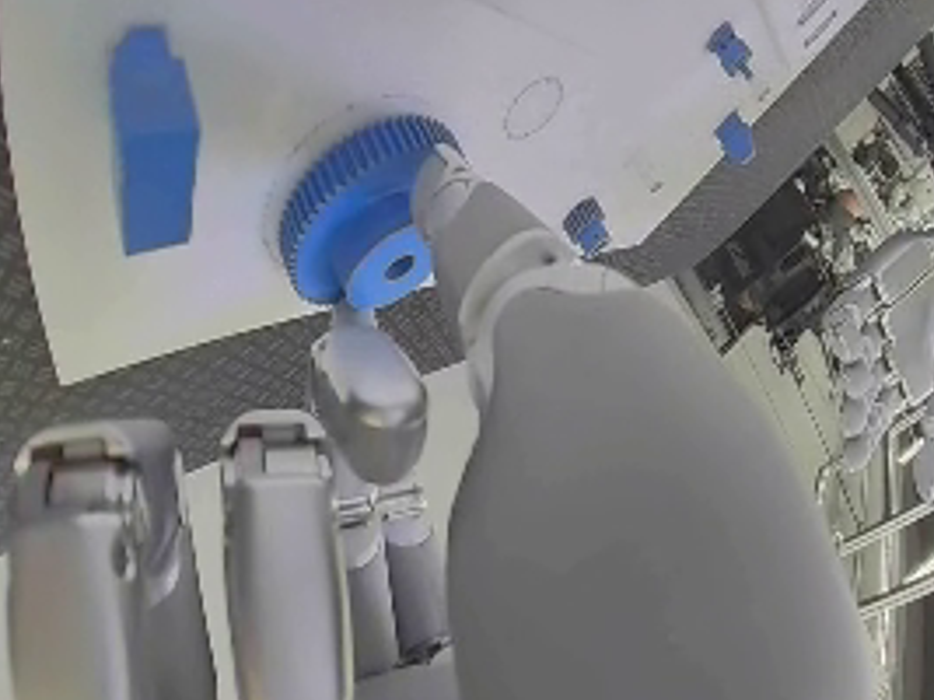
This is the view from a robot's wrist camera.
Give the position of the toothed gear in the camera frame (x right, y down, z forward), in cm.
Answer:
-2.9, -3.8, 11.9
